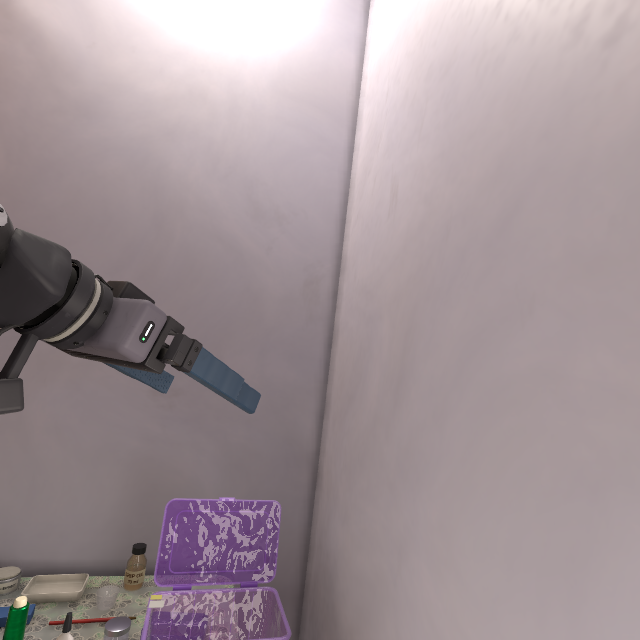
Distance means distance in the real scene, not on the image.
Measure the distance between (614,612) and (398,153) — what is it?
833 mm

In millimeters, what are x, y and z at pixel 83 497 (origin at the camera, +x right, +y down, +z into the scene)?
(-577, 433, 957)

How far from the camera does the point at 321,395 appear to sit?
113.8 centimetres

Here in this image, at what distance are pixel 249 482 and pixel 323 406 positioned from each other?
0.939 ft

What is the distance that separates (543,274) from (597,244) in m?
0.064

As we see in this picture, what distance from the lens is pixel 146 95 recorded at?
1.090m

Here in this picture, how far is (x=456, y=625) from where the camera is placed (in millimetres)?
479

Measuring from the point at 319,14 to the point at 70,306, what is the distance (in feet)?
4.530

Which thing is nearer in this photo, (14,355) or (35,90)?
(14,355)

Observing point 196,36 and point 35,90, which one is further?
point 196,36

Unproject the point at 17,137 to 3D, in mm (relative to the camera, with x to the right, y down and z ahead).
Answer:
(-768, -463, 995)

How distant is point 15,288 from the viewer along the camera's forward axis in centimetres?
26.8

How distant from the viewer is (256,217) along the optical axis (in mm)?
1138

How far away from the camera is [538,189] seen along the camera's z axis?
0.453m

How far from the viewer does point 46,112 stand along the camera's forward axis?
3.341 feet

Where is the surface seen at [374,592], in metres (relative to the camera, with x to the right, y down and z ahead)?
(0.096, 0.479, 0.690)

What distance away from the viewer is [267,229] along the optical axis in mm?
1143

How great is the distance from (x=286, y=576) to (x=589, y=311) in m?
1.047

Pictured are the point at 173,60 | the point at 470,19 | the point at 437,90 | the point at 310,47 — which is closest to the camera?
the point at 470,19

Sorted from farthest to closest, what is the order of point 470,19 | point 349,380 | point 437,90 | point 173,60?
1. point 173,60
2. point 349,380
3. point 437,90
4. point 470,19

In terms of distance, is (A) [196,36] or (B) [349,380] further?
(A) [196,36]

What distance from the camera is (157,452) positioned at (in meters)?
1.010

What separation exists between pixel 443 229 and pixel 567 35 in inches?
10.86
